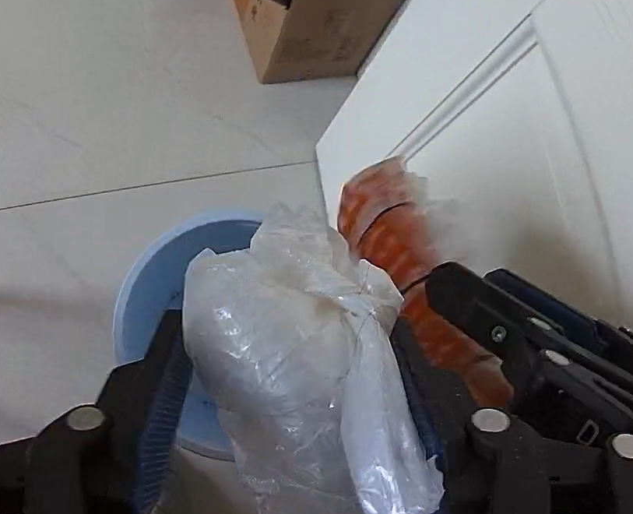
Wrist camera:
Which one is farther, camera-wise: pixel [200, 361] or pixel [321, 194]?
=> Pixel [321, 194]
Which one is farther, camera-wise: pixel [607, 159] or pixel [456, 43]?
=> Pixel [456, 43]
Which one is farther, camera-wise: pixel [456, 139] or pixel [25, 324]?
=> Pixel [25, 324]
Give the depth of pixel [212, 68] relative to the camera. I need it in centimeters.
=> 88.3 centimeters
